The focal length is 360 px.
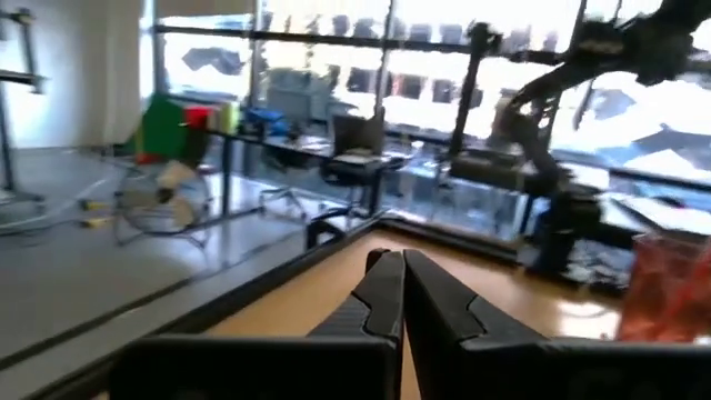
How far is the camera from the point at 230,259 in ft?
8.431

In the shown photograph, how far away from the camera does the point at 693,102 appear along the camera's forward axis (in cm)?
251.3

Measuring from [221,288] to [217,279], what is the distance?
0.389ft

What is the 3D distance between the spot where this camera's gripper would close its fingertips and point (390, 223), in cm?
72.1

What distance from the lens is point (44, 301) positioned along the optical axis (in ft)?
6.022

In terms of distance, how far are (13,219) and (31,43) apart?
1.288 metres

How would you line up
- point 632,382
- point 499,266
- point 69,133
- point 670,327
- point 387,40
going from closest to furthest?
point 632,382
point 670,327
point 499,266
point 387,40
point 69,133

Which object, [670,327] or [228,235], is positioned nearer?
[670,327]

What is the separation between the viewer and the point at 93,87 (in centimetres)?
433.3

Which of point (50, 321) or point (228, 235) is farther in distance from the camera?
point (228, 235)

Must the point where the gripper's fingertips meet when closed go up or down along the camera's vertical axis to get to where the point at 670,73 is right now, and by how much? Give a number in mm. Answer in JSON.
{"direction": "up", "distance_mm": 181}

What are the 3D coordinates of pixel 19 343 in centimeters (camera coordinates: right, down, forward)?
(-146.7, 60.7, 154.2)

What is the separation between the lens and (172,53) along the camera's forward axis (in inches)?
176.33

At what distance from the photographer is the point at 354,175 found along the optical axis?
278.0cm

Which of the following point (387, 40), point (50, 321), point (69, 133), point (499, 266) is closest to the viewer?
point (499, 266)

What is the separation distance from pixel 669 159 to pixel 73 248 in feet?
14.107

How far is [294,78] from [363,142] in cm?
173.3

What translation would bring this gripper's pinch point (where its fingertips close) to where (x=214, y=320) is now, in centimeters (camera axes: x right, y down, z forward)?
(-17.8, 11.8, 31.0)

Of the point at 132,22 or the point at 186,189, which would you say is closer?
the point at 186,189

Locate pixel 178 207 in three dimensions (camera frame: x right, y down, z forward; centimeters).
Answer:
(-138.8, 2.8, 275.5)

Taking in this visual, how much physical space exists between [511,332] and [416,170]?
3151mm

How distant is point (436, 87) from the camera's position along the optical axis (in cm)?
330.9

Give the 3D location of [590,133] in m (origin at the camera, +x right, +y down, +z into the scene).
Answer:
(1.830, -0.550, 2.813)

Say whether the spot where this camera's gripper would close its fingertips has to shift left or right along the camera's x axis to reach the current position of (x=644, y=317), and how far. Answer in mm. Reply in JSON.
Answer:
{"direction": "right", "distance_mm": 331}

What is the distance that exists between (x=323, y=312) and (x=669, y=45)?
21.30 inches

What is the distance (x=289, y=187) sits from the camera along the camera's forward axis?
4002mm

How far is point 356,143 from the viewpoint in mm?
2605
